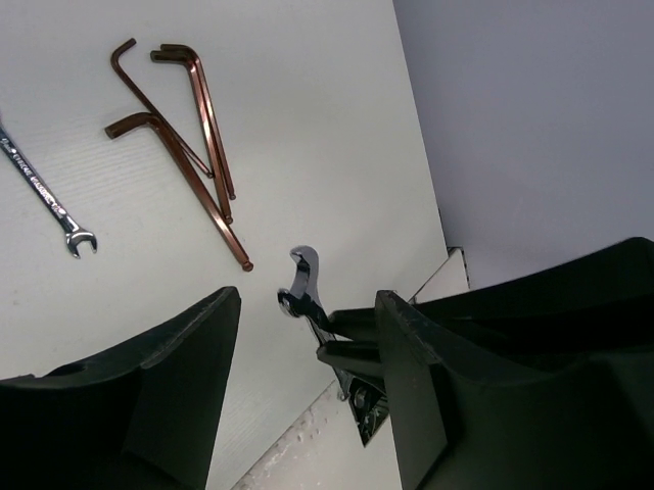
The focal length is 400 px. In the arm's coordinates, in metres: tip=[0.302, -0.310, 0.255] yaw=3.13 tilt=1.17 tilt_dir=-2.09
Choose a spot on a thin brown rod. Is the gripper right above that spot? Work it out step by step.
Thin brown rod: pixel (148, 119)
Going straight down, the gripper lands at: (89, 282)
Error right in the picture ~ 0.035 m
Error up in the picture ~ 0.132 m
Picture right, in the arm's axes = (cos(yaw), sin(yaw)) = (cos(3.13), sin(3.13)) = (-1.000, 0.012)
Picture up, in the arm's axes = (-sin(yaw), cos(yaw)) = (-0.012, -1.000)
Move = error right * picture right + error up * picture up = 0.035 * (-1.000, 0.012) + 0.132 * (-0.012, -1.000) = (-0.037, -0.132) m
Goal = tip + move = (0.302, -0.310) + (-0.037, -0.132) = (0.265, -0.442) m
Length of the move = sqrt((-0.037)**2 + (-0.132)**2) = 0.137 m
Lined up (within 0.02 m)? 0.137 >= 0.02, so no
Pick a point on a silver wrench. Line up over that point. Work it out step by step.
Silver wrench: pixel (76, 234)
Going straight down, the gripper lands at: (89, 282)
Error right in the picture ~ -0.011 m
Error up in the picture ~ 0.036 m
Picture right, in the arm's axes = (cos(yaw), sin(yaw)) = (cos(3.13), sin(3.13)) = (-1.000, 0.012)
Picture up, in the arm's axes = (-sin(yaw), cos(yaw)) = (-0.012, -1.000)
Move = error right * picture right + error up * picture up = -0.011 * (-1.000, 0.012) + 0.036 * (-0.012, -1.000) = (0.011, -0.036) m
Goal = tip + move = (0.302, -0.310) + (0.011, -0.036) = (0.313, -0.346) m
Length of the move = sqrt(0.011**2 + (-0.036)**2) = 0.038 m
Lined up already (within 0.02 m)? 0.038 >= 0.02, so no
